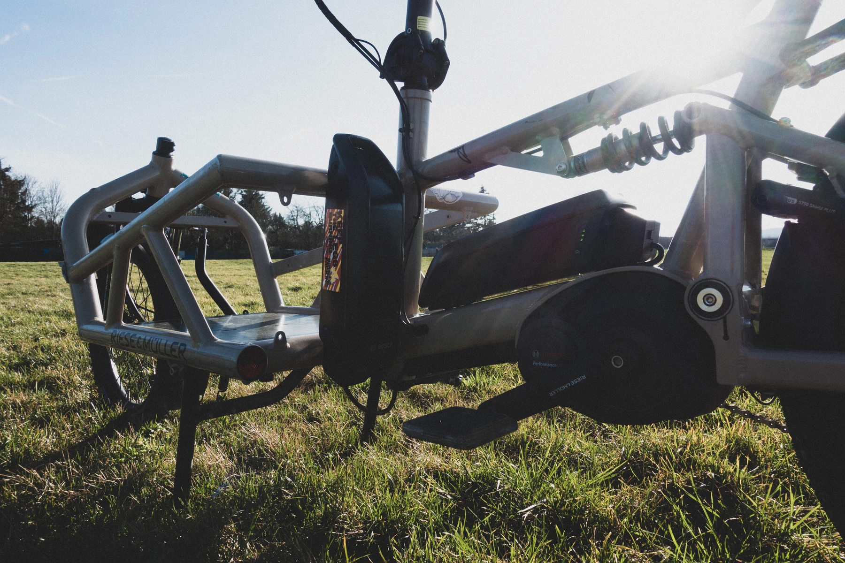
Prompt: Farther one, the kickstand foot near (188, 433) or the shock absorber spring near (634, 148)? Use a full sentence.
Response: Of the two, the kickstand foot near (188, 433) and the shock absorber spring near (634, 148), the farther is the kickstand foot.

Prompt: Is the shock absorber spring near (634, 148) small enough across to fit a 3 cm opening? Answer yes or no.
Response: No.

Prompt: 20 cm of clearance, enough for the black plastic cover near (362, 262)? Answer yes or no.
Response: Yes.

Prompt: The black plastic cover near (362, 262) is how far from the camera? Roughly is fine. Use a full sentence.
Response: The range from the camera to the black plastic cover near (362, 262) is 97 cm.

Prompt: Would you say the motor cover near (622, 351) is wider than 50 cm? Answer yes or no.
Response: No.

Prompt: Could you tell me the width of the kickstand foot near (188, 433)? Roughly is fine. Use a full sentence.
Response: The true width of the kickstand foot near (188, 433) is 3 cm.

